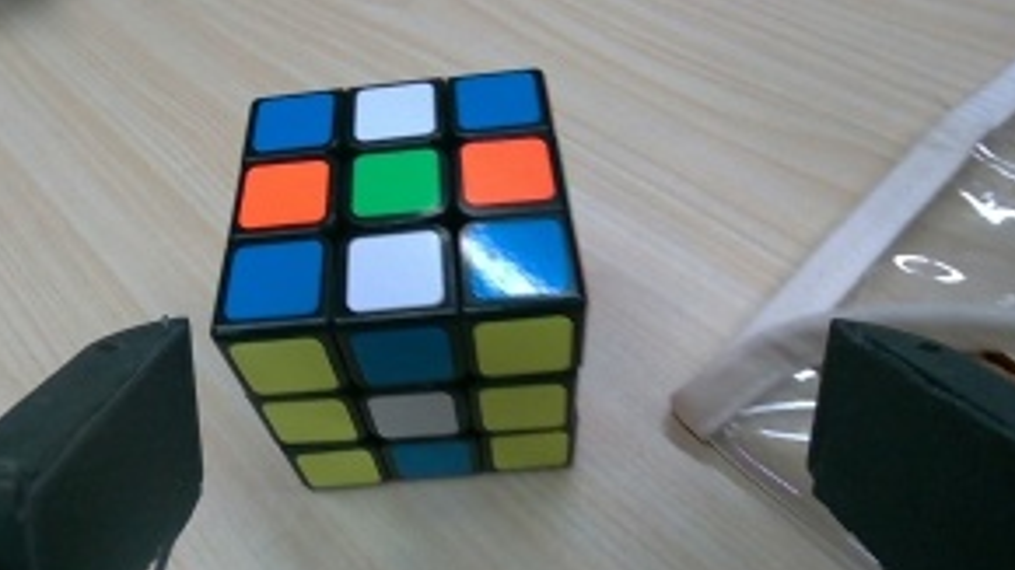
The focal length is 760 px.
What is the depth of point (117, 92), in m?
0.248
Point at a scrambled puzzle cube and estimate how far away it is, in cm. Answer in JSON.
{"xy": [397, 330], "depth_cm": 11.3}
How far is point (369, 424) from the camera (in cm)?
13.4
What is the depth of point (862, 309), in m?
0.164
